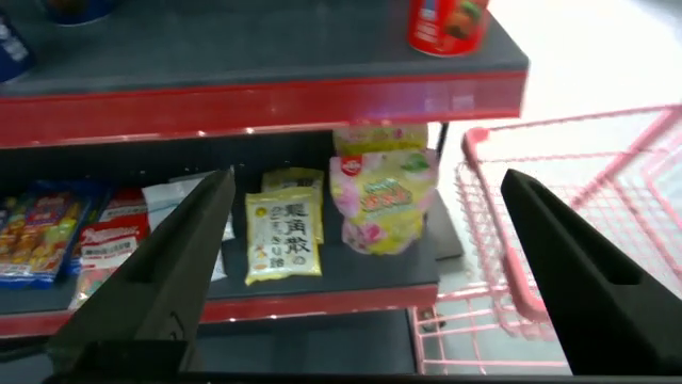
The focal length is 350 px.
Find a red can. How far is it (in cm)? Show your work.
Position in the image: (449, 21)
Endpoints: (409, 28), (485, 28)
Apparent span = 485 − 409 = 76 px
Physical span ≈ 6.5 cm
Depth = focal length × physical span / apparent span = 350 × 6.5 / 76 = 29.9 cm
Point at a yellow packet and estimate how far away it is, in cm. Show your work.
Position in the image: (282, 255)
Endpoints: (276, 191), (283, 278)
Apparent span = √((283 − 276)² + (278 − 191)²) = 87 px
Physical span ≈ 17.4 cm
Depth = focal length × physical span / apparent span = 350 × 17.4 / 87 = 70.0 cm
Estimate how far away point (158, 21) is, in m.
0.354
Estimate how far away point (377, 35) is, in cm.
33.1
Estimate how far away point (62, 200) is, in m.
0.705
